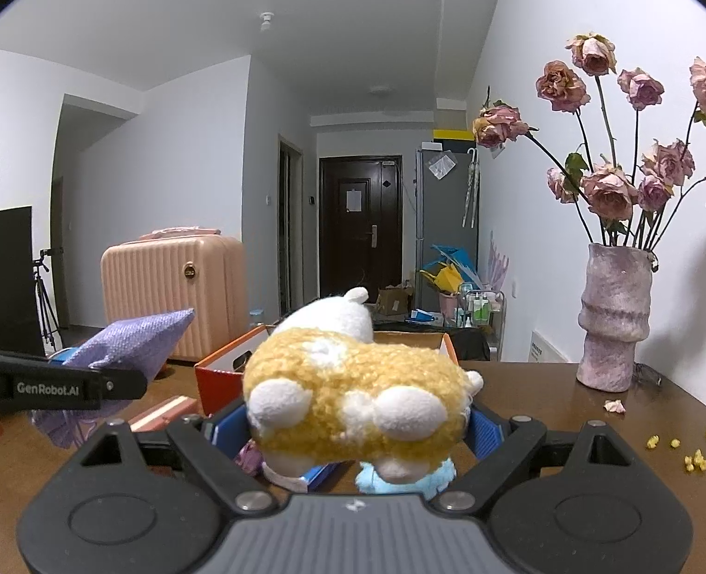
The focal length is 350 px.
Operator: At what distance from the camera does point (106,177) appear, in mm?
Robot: ~2981 millimeters
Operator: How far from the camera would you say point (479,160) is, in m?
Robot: ~2.748 meters
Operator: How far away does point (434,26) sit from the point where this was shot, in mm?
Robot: ~2140 millimeters
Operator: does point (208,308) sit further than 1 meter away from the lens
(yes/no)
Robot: no
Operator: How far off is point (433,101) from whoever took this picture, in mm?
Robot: ~3802 millimeters
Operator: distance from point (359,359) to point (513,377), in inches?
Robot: ~20.3 inches
